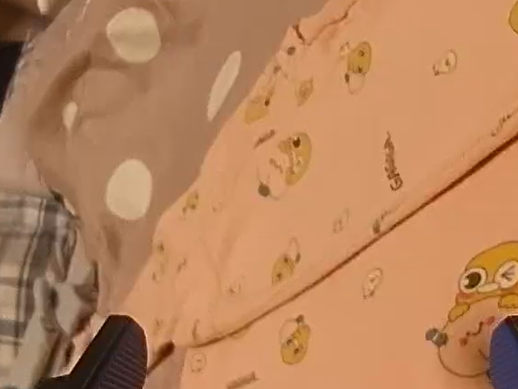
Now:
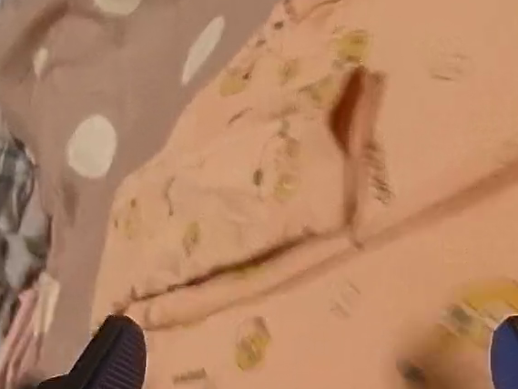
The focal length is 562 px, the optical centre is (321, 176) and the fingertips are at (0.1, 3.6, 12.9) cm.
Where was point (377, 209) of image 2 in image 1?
[393, 198]
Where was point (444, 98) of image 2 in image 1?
[442, 90]
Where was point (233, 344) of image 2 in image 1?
[278, 344]
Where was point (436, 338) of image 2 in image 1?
[457, 304]
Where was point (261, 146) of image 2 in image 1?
[285, 162]
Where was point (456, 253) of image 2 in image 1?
[465, 224]
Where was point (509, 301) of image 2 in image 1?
[517, 259]
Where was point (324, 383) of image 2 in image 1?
[361, 363]
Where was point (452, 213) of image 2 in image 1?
[455, 188]
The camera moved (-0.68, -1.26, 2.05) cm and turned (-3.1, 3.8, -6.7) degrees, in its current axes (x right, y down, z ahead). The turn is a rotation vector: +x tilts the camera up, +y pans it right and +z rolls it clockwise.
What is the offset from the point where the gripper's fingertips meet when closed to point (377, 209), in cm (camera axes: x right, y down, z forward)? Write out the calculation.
Match in image 1: (393, 198)
Lens distortion: small
With the camera's turn undone = (393, 198) rotated by (3.1, -3.8, 6.7) degrees = (354, 174)
Shift in y = 174 - 209 = -35 px
Pixels from centre = 174 - 176 = -2 px
Depth = (focal length * move down - pixels from centre * move ahead) / shift = (562 * (-1.26) - (-2) * 2.05) / (-35) = (-708.12 - (-4.1)) / (-35) = -704.02 / (-35) = 20.1 cm
Right of the camera = (x - centre x) * depth / focal length = (377 - 321) * 20.1 / 562 = 2.0 cm
Down from the camera = (y - centre y) * depth / focal length = (209 - 176) * 20.1 / 562 = 1.2 cm
From the fingertips = (right, down, depth) - fingertips = (2.0, 1.2, 20.1) - (0.1, 3.6, 12.9) = (1.9, -2.4, 7.2) cm
Between the fingers? no
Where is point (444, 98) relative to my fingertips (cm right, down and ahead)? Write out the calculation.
Match in image 1: (442, 90)
Lens distortion: small
With the camera's turn undone = (442, 90) rotated by (3.1, -3.8, 6.7) degrees = (415, 72)
Shift in x = 415 - 444 = -29 px
Pixels from centre = 415 - 321 = 94 px
Depth = (focal length * move right - pixels from centre * move ahead) / shift = (562 * (-0.68) - 94 * 2.05) / (-29) = (-382.16 - 192.7) / (-29) = -574.86 / (-29) = 19.8 cm
Right of the camera = (x - centre x) * depth / focal length = (444 - 321) * 19.8 / 562 = 4.3 cm
Down from the camera = (y - centre y) * depth / focal length = (98 - 176) * 19.8 / 562 = -2.7 cm
From the fingertips = (right, down, depth) - fingertips = (4.3, -2.7, 19.8) - (0.1, 3.6, 12.9) = (4.2, -6.3, 6.9) cm
Between the fingers? no
